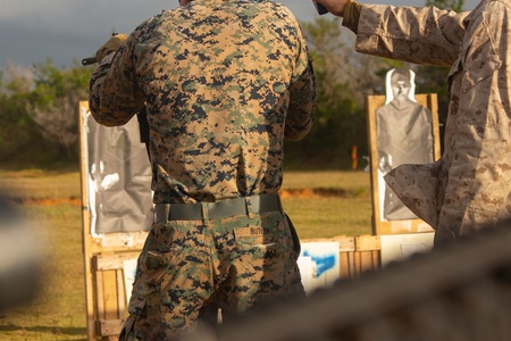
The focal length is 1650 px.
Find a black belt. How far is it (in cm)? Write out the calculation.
Location: (218, 208)
Edge pixels: (155, 215), (279, 202)
Apparent span = sqrt((279 - 155)^2 + (215 - 202)^2) = 125 px
Physical span: about 33.5 cm
Depth = focal length * physical span / apparent span = 1650 * 33.5 / 125 = 442.2 cm
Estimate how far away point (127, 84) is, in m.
4.49
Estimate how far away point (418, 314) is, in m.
2.33
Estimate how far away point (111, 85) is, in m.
4.50
